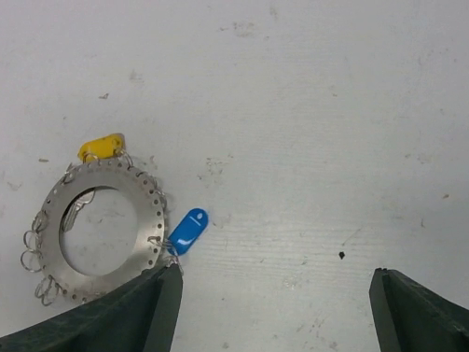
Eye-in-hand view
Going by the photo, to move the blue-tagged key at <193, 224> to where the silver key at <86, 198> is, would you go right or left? left
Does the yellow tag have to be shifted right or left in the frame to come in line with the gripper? right
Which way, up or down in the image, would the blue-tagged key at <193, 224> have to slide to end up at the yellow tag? up
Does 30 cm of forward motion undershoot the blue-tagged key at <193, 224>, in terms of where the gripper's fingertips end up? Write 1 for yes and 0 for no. 0
